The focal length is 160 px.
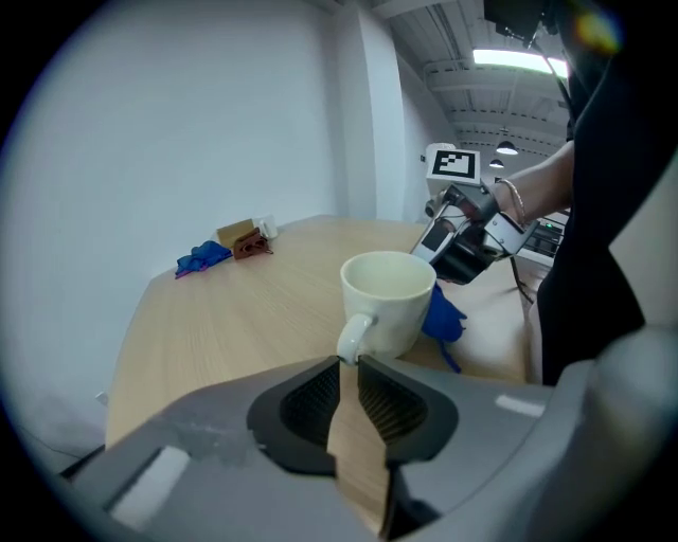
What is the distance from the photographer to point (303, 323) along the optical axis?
0.721 ft

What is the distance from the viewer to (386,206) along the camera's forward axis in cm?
125.5

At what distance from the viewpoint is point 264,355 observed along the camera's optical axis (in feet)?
0.577

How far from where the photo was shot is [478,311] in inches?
7.97

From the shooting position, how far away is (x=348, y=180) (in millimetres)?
1171

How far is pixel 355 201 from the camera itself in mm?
1227

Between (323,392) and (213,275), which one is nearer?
(323,392)

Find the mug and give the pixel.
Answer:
(389, 302)

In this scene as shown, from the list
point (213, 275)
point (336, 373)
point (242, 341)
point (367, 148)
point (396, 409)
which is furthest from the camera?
point (367, 148)

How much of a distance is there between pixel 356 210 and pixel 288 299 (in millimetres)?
1155

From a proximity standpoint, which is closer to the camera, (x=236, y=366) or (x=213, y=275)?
(x=236, y=366)

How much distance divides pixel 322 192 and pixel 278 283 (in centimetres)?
90.6

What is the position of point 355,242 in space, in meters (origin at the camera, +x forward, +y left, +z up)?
(0.491, -0.044, 0.094)

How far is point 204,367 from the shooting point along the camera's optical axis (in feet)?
0.507

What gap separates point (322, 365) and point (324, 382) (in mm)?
11

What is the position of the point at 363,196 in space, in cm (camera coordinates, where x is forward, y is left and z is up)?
(116.9, -17.5, 59.9)

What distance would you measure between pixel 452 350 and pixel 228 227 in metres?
0.809

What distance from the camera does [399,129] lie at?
1.080 m
